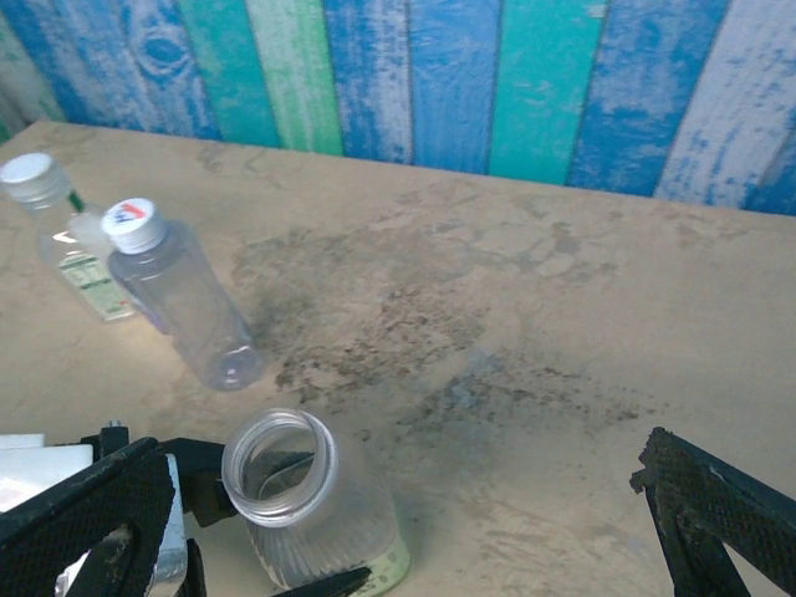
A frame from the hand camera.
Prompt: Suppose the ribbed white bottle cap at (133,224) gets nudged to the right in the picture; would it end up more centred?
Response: yes

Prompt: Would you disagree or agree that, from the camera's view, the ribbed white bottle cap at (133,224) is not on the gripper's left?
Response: disagree

